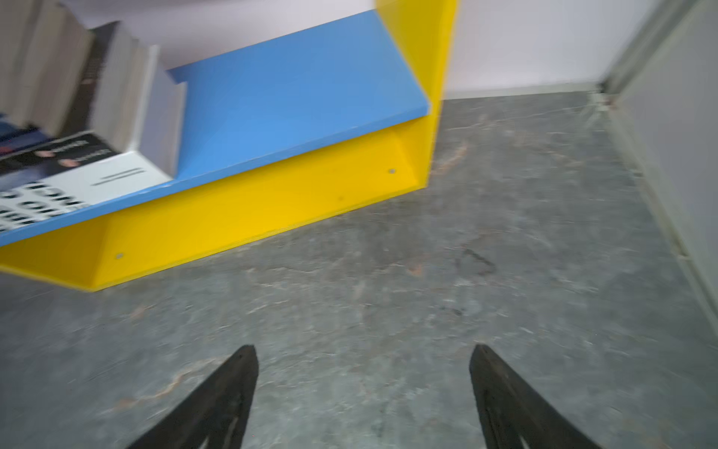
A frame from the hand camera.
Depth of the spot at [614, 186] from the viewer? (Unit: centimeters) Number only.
35.1

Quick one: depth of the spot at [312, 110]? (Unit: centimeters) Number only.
27.4

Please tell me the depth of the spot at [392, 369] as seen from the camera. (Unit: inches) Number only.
11.0

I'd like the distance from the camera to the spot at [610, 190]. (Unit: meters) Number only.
0.349

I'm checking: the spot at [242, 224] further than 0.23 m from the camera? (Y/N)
Y

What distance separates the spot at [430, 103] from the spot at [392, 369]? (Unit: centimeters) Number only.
27.1

